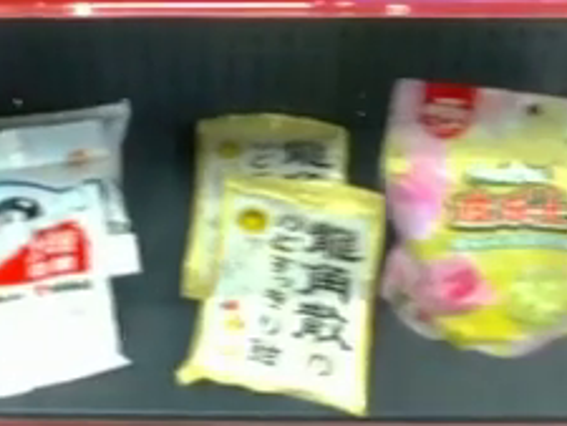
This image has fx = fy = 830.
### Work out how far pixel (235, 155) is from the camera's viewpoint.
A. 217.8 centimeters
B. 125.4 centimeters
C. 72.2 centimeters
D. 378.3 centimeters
C. 72.2 centimeters

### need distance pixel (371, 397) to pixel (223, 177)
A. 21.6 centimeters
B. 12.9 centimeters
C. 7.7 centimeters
A. 21.6 centimeters

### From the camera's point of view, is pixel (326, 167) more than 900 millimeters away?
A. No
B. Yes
A. No

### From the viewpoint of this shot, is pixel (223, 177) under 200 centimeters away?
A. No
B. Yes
B. Yes

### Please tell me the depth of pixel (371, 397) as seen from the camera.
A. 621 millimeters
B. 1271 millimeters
A. 621 millimeters

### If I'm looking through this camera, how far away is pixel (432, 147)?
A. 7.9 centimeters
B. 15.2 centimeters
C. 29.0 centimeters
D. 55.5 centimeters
D. 55.5 centimeters

